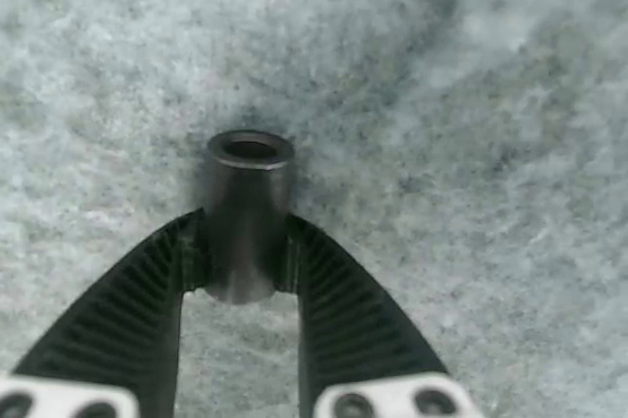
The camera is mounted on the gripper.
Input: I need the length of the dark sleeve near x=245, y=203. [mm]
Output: Roughly 39 millimeters.
